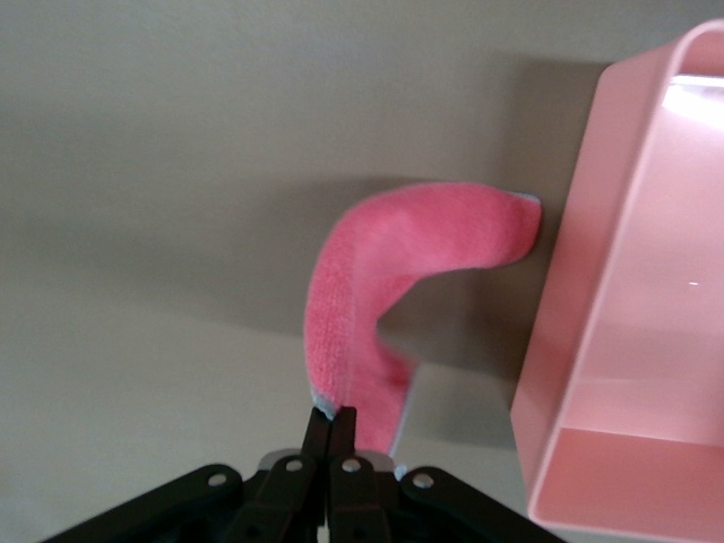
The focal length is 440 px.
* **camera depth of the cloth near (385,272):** 8.6in
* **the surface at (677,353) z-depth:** 14.5in
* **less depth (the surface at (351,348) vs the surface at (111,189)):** The surface at (351,348)
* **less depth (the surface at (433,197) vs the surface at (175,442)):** The surface at (433,197)
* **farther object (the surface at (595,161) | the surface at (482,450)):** The surface at (482,450)
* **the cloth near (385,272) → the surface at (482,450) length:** 11.2in
